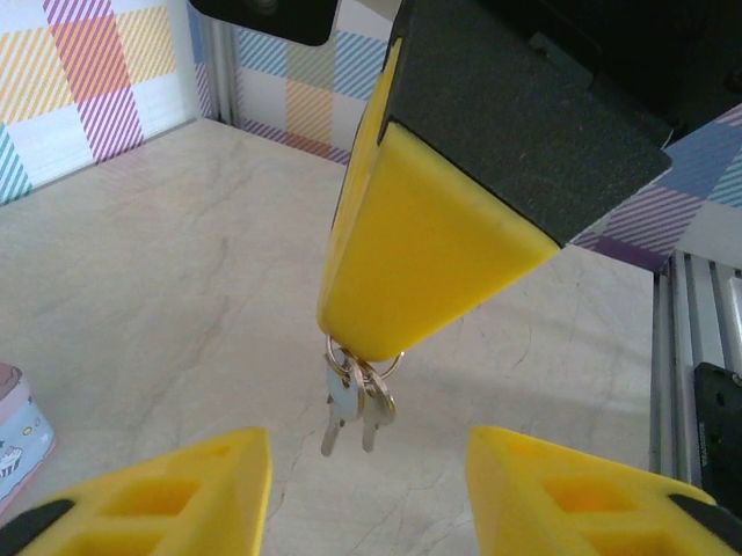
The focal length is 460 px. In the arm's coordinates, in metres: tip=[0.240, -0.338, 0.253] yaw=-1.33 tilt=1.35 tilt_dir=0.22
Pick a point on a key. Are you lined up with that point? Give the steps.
Key: pixel (346, 399)
Where the gripper would land if it went straight down: (368, 451)
Offset right in the picture ≈ -0.006 m
Offset up in the picture ≈ 0.002 m
Picture right, in the arm's axes = (cos(yaw), sin(yaw)) = (cos(-1.33), sin(-1.33)) = (0.238, -0.971)
Picture up, in the arm's axes = (-sin(yaw), cos(yaw)) = (0.971, 0.238)
Move = offset right × picture right + offset up × picture up = -0.006 × (0.238, -0.971) + 0.002 × (0.971, 0.238) = (0.001, 0.006) m
Goal = tip + move = (0.240, -0.338) + (0.001, 0.006) = (0.241, -0.332) m
Length of the move = √(0.001² + 0.006²) = 0.006 m
Lined up (within 0.02 m)? 0.006 < 0.02, so yes
